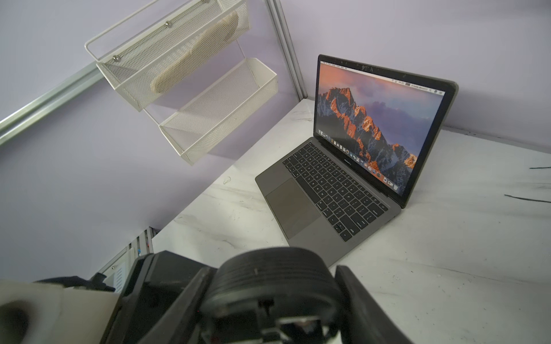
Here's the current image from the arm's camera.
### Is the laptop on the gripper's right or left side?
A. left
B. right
B

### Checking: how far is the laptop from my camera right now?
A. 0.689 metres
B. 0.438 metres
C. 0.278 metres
B

